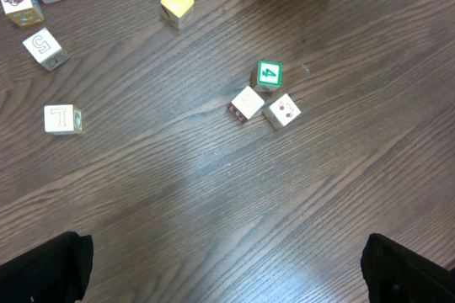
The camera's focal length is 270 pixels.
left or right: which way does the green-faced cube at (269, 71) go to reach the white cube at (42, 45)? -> left
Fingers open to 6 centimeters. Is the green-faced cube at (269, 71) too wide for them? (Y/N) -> N
